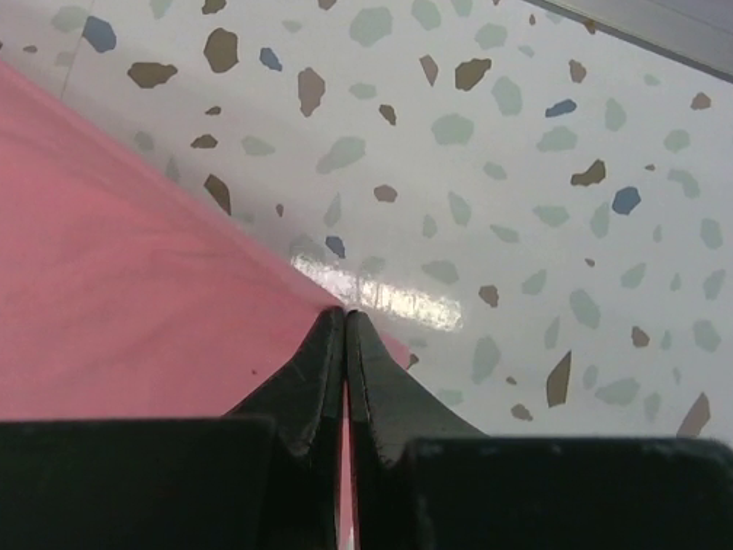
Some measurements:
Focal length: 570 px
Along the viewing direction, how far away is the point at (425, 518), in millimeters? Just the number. 32
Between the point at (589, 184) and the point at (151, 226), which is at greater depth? point at (589, 184)
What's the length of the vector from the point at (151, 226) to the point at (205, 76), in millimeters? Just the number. 68
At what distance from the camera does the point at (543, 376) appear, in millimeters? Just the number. 268
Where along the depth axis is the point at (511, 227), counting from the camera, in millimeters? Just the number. 263
